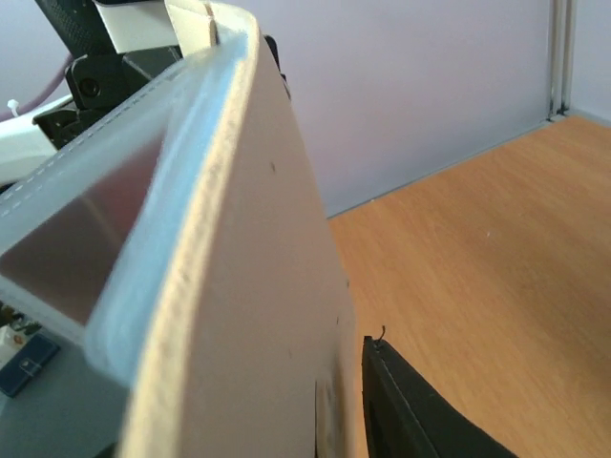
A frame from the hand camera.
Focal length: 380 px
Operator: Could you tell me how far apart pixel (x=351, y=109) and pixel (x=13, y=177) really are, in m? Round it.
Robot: 0.54 m
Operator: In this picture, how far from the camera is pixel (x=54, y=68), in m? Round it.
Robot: 0.58 m
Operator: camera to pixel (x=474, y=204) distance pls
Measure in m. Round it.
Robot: 0.63 m
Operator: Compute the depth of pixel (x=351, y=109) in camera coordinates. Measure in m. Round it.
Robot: 0.71 m
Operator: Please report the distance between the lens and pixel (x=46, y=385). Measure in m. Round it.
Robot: 0.65 m
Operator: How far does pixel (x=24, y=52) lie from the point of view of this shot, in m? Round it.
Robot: 0.56 m
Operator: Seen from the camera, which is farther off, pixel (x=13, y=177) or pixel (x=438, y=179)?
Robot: pixel (x=438, y=179)
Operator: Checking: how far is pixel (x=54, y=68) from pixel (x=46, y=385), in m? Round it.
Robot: 0.53 m
